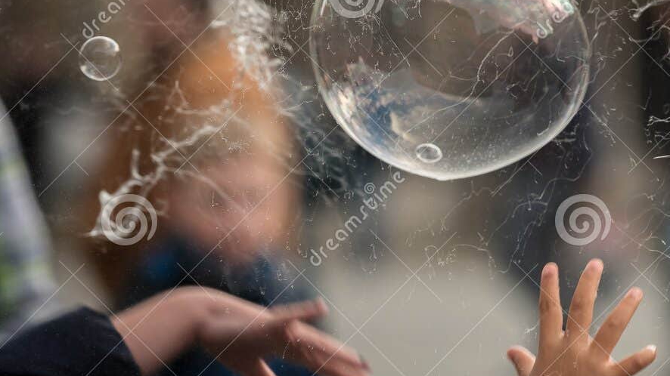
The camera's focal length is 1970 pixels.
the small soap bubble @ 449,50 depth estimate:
1.593 meters.
